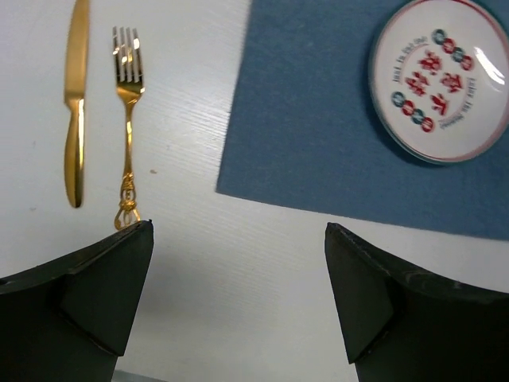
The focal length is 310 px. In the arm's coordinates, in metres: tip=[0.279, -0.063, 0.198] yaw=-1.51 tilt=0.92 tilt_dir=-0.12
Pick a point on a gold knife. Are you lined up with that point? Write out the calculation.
Gold knife: at (78, 32)
Spot straight below the gripper: (204, 211)
Error right in the picture ~ -0.123 m
Error up in the picture ~ 0.177 m
Picture right, in the arm's axes = (cos(yaw), sin(yaw)) = (cos(-1.51), sin(-1.51)) = (0.061, -0.998)
Picture up, in the arm's axes = (-sin(yaw), cos(yaw)) = (0.998, 0.061)
Move = error right * picture right + error up * picture up = -0.123 * (0.061, -0.998) + 0.177 * (0.998, 0.061) = (0.169, 0.134) m
Target = tip + move = (0.279, -0.063) + (0.169, 0.134) = (0.448, 0.071) m
Distance to move = sqrt(0.169**2 + 0.134**2) = 0.216 m
Lined up (within 0.02 m)? 0.216 >= 0.02, so no
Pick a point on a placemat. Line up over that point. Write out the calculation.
Placemat: at (308, 146)
Spot straight below the gripper: (204, 211)
Error right in the picture ~ 0.115 m
Error up in the picture ~ 0.071 m
Picture right, in the arm's axes = (cos(yaw), sin(yaw)) = (cos(-1.51), sin(-1.51)) = (0.061, -0.998)
Picture up, in the arm's axes = (-sin(yaw), cos(yaw)) = (0.998, 0.061)
Move = error right * picture right + error up * picture up = 0.115 * (0.061, -0.998) + 0.071 * (0.998, 0.061) = (0.078, -0.110) m
Target = tip + move = (0.279, -0.063) + (0.078, -0.110) = (0.357, -0.173) m
Distance to move = sqrt(0.078**2 + (-0.110)**2) = 0.135 m
Lined up before moving (within 0.02 m)? 0.135 >= 0.02, so no
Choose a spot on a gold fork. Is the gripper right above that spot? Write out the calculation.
Gold fork: at (130, 87)
Spot straight below the gripper: (204, 211)
Error right in the picture ~ -0.075 m
Error up in the picture ~ 0.127 m
Picture right, in the arm's axes = (cos(yaw), sin(yaw)) = (cos(-1.51), sin(-1.51)) = (0.061, -0.998)
Picture up, in the arm's axes = (-sin(yaw), cos(yaw)) = (0.998, 0.061)
Move = error right * picture right + error up * picture up = -0.075 * (0.061, -0.998) + 0.127 * (0.998, 0.061) = (0.122, 0.083) m
Target = tip + move = (0.279, -0.063) + (0.122, 0.083) = (0.401, 0.020) m
Distance to move = sqrt(0.122**2 + 0.083**2) = 0.148 m
Lined up (within 0.02 m)? 0.148 >= 0.02, so no
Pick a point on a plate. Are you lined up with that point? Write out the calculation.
Plate: at (439, 68)
Spot straight below the gripper: (204, 211)
Error right in the picture ~ 0.280 m
Error up in the picture ~ 0.171 m
Picture right, in the arm's axes = (cos(yaw), sin(yaw)) = (cos(-1.51), sin(-1.51)) = (0.061, -0.998)
Picture up, in the arm's axes = (-sin(yaw), cos(yaw)) = (0.998, 0.061)
Move = error right * picture right + error up * picture up = 0.280 * (0.061, -0.998) + 0.171 * (0.998, 0.061) = (0.188, -0.269) m
Target = tip + move = (0.279, -0.063) + (0.188, -0.269) = (0.467, -0.332) m
Distance to move = sqrt(0.188**2 + (-0.269)**2) = 0.328 m
Lined up (within 0.02 m)? 0.328 >= 0.02, so no
